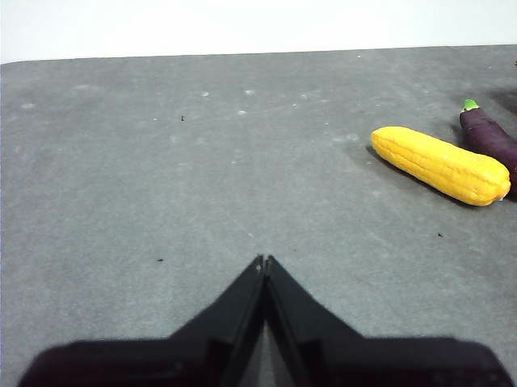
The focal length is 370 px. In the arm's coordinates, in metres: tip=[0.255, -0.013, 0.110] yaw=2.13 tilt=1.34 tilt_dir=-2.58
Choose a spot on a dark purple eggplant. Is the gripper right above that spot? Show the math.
Dark purple eggplant: pixel (487, 139)
Spot straight below the gripper: below the image
Offset right in the image ≈ 0.215 m
Offset up in the image ≈ 0.230 m
Image right, in the arm's axes = (cos(yaw), sin(yaw)) = (cos(2.13), sin(2.13)) = (-0.531, 0.848)
Image up, in the arm's axes = (-sin(yaw), cos(yaw)) = (-0.848, -0.531)
Move = offset right × image right + offset up × image up = 0.215 × (-0.531, 0.848) + 0.230 × (-0.848, -0.531) = (-0.309, 0.060) m
New position = tip + move = (0.255, -0.013) + (-0.309, 0.060) = (-0.054, 0.047) m
Length of the move = √((-0.309)² + 0.060²) = 0.315 m
Lined up (within 0.02 m)? 0.315 ≥ 0.02, so no
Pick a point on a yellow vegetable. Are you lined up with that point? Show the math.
Yellow vegetable: pixel (472, 177)
Spot straight below the gripper: below the image
Offset right in the image ≈ 0.171 m
Offset up in the image ≈ 0.164 m
Image right, in the arm's axes = (cos(yaw), sin(yaw)) = (cos(2.13), sin(2.13)) = (-0.531, 0.848)
Image up, in the arm's axes = (-sin(yaw), cos(yaw)) = (-0.848, -0.531)
Move = offset right × image right + offset up × image up = 0.171 × (-0.531, 0.848) + 0.164 × (-0.848, -0.531) = (-0.230, 0.058) m
New position = tip + move = (0.255, -0.013) + (-0.230, 0.058) = (0.025, 0.045) m
Length of the move = √((-0.230)² + 0.058²) = 0.237 m
Lined up (within 0.02 m)? 0.237 ≥ 0.02, so no
